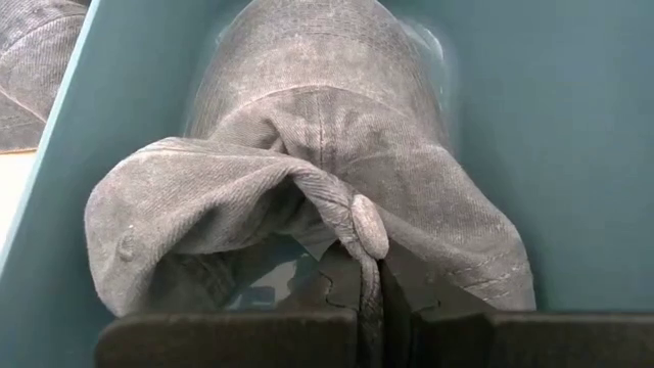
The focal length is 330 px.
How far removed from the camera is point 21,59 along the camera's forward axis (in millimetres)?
128

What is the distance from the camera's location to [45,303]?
0.100 m

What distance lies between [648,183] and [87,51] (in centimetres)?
17.7

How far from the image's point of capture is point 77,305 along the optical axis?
0.112 metres

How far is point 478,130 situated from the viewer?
17.4 centimetres

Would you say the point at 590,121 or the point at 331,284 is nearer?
the point at 331,284

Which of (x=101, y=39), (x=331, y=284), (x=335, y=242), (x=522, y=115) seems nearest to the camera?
(x=331, y=284)

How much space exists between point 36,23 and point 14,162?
10.0cm

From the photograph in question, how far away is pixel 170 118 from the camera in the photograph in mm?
159

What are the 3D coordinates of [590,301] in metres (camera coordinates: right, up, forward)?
(0.085, -0.037, 0.106)

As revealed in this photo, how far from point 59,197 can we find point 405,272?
0.108m

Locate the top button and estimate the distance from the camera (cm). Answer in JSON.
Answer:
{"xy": [369, 225], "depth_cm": 9.0}

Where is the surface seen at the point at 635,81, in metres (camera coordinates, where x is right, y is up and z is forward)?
(0.094, 0.032, 0.101)

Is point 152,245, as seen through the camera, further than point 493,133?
No

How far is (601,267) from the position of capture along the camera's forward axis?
0.339ft

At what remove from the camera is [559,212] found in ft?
0.400

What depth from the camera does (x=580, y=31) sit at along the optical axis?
121mm

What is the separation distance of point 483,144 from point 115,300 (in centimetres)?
17.0
